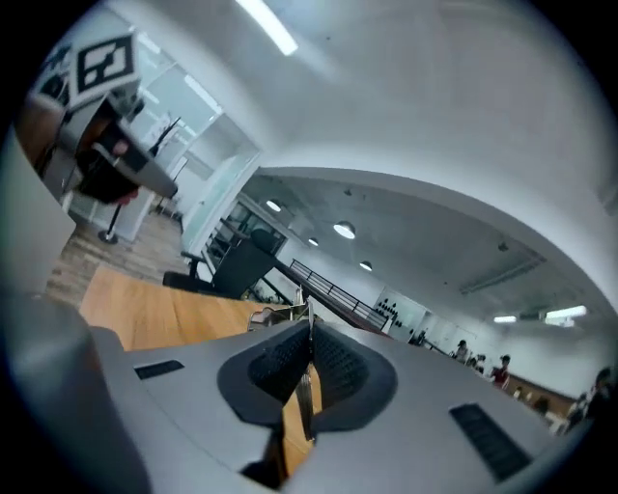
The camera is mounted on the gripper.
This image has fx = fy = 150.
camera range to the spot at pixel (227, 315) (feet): 1.7
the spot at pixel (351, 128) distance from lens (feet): 7.1
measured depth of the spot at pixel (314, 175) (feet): 7.5
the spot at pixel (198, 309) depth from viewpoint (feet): 1.4
